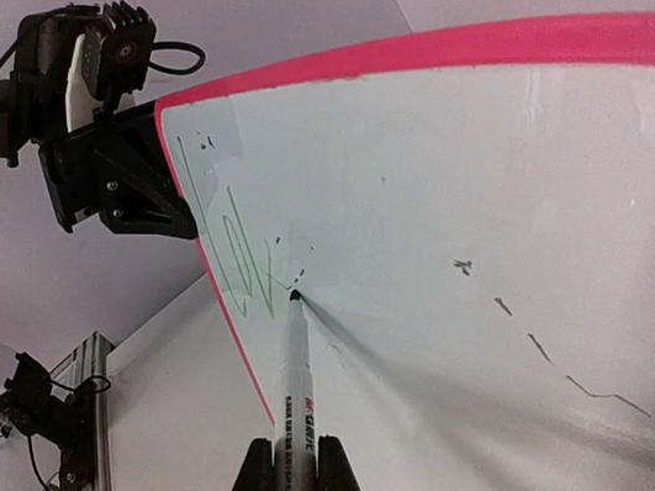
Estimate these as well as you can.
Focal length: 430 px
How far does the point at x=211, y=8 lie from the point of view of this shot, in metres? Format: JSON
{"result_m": 0.53}
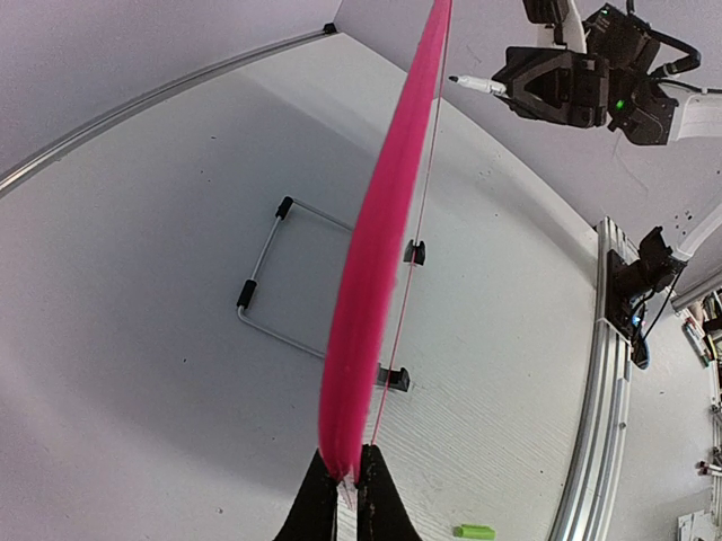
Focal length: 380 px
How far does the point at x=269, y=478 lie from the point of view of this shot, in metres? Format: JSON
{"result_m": 0.27}
